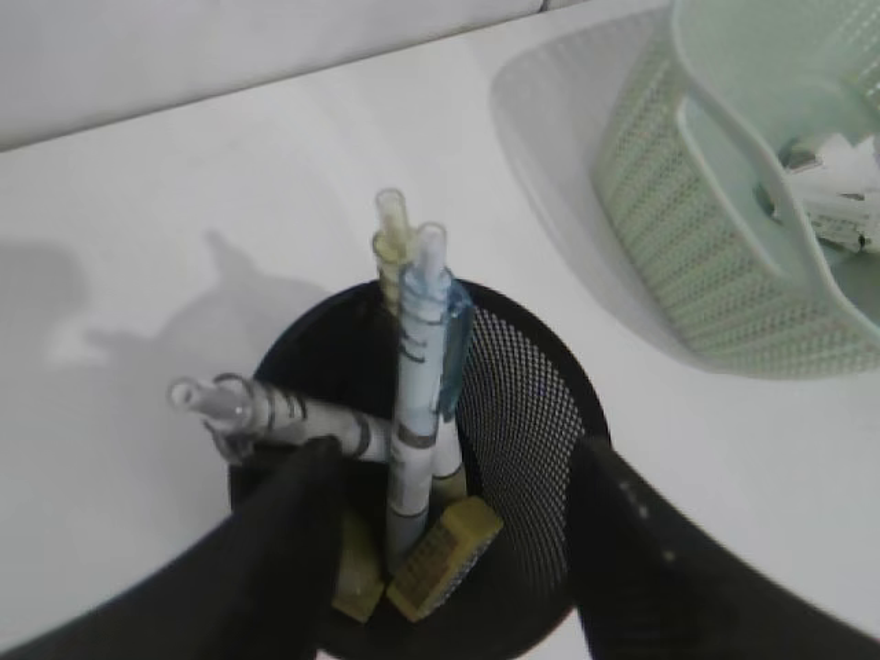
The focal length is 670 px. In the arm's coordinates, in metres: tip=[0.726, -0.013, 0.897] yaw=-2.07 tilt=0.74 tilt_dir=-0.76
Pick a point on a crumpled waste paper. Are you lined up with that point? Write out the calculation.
Crumpled waste paper: pixel (832, 186)
Going straight down, the gripper lands at: (399, 516)
Offset right in the picture ≈ 0.201 m
Offset up in the picture ≈ 0.147 m
Picture right, in the arm's axes = (cos(yaw), sin(yaw)) = (cos(-2.07), sin(-2.07)) = (-0.479, -0.878)
Picture up, in the arm's axes = (-sin(yaw), cos(yaw)) = (0.878, -0.479)
Move = offset right · picture right + offset up · picture up = 0.201 · (-0.479, -0.878) + 0.147 · (0.878, -0.479) = (0.033, -0.247) m
Target = tip + move = (0.726, -0.013) + (0.033, -0.247) = (0.759, -0.260) m
Length of the move = √(0.033² + (-0.247)²) = 0.249 m
Lined up (within 0.02 m)? 0.249 ≥ 0.02, so no
